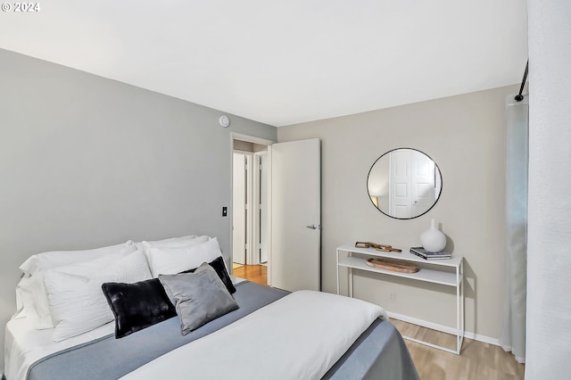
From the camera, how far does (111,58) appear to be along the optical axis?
6.73ft

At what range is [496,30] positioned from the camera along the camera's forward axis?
1.69 m

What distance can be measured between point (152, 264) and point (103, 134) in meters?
1.20

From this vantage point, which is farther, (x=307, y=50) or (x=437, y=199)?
(x=437, y=199)

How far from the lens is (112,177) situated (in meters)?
2.45

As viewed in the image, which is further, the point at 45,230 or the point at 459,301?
the point at 459,301

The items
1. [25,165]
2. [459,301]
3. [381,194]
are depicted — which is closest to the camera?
[25,165]

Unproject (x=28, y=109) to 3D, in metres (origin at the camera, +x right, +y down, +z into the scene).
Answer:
(-1.85, -0.58, 2.02)

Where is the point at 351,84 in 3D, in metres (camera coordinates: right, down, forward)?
(0.59, -0.96, 2.54)

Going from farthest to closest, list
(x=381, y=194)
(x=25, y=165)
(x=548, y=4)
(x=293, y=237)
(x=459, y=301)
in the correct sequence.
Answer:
1. (x=293, y=237)
2. (x=381, y=194)
3. (x=459, y=301)
4. (x=25, y=165)
5. (x=548, y=4)

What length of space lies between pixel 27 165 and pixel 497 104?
3.93 meters

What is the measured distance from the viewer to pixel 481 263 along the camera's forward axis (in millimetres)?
2688

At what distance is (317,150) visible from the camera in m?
3.67

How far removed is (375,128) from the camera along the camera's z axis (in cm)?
332

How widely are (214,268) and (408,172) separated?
2.26 m

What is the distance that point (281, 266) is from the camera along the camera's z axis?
3984 mm

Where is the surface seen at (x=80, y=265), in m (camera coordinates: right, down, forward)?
(-1.34, 0.49, 1.83)

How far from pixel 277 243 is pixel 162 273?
2.10 metres

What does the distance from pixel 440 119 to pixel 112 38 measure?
9.64 ft

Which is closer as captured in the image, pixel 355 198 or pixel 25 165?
pixel 25 165

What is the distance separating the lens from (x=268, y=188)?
416 cm

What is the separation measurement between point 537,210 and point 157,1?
1.75 m

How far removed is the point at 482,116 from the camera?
2.69 meters
